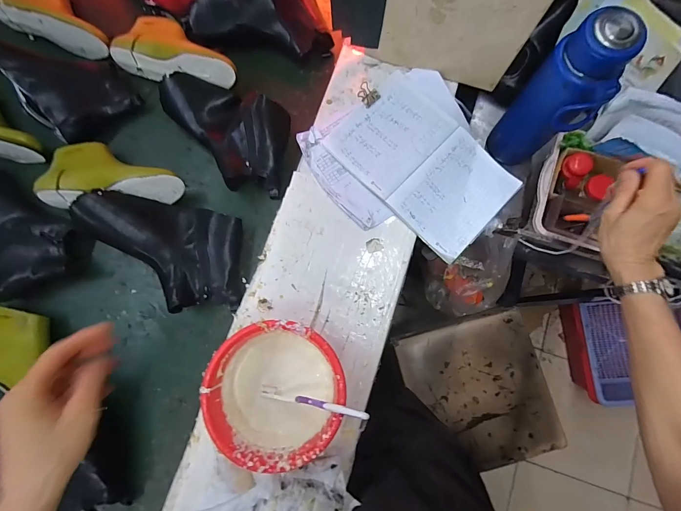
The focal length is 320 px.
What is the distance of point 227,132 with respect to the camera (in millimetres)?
566

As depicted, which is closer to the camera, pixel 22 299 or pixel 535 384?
pixel 22 299

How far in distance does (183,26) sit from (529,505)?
1.738 metres

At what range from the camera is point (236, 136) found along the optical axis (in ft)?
1.849

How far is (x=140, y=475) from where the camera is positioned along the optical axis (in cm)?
51.5

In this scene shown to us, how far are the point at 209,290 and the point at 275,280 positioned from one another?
0.114 meters

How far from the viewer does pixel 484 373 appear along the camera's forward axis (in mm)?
671

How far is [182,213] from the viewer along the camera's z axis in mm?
561

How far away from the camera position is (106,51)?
24.90 inches

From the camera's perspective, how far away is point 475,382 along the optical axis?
668mm

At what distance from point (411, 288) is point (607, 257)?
2.943 ft

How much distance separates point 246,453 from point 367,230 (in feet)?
1.232

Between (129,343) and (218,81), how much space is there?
1.644 feet

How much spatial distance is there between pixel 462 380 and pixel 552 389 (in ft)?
2.684

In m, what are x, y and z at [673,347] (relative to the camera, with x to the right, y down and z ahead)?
(0.355, 0.098, 0.340)

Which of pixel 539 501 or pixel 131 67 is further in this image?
pixel 539 501

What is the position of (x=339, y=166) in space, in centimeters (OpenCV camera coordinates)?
(-0.2, -16.0, 57.2)

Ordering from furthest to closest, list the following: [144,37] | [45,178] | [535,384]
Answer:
[535,384], [144,37], [45,178]

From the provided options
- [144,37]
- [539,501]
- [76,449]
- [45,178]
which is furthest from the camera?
[539,501]

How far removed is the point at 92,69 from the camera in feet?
1.988

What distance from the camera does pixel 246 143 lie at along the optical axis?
1.851 feet

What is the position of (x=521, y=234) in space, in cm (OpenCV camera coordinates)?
(32.2, -3.8, 56.9)

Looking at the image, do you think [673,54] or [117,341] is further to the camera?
[673,54]
